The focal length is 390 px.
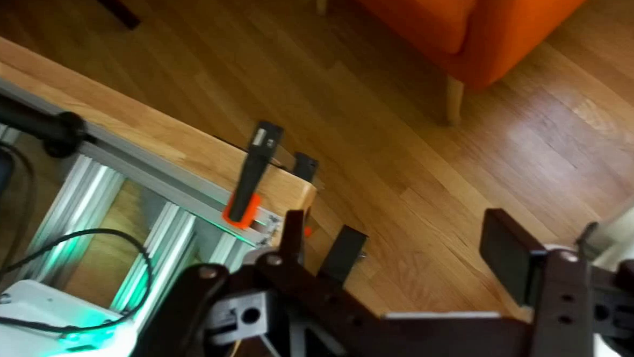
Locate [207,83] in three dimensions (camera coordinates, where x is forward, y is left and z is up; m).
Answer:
(1.381, 0.383, 0.333)

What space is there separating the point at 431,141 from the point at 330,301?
1.132m

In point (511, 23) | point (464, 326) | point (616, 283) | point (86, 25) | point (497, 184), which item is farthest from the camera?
point (86, 25)

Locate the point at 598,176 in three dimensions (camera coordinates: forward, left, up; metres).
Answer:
(1.047, -0.756, 0.005)

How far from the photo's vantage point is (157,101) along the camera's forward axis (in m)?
1.413

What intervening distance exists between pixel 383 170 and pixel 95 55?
1.188 meters

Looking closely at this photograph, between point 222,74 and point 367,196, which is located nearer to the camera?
point 367,196

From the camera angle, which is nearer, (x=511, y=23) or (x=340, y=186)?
(x=511, y=23)

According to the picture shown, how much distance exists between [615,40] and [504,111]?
1.209ft

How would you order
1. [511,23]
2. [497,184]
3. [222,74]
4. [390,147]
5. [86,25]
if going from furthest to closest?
[86,25], [222,74], [390,147], [497,184], [511,23]

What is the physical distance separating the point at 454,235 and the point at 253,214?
2.772ft

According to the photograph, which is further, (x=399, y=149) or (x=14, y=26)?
(x=14, y=26)

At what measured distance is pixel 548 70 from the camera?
113.5cm

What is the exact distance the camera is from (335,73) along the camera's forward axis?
1.281 metres

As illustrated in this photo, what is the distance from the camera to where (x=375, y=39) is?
4.186 ft

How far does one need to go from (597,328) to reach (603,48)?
4.307ft

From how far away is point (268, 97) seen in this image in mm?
1317

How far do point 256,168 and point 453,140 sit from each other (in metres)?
0.905

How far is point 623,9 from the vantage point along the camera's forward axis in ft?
3.705

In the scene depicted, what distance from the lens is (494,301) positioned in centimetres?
103.1

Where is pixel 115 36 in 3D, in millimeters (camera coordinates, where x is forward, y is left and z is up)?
(1518, 769, 540)

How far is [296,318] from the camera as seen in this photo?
0.096m

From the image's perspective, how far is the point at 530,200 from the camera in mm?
1069
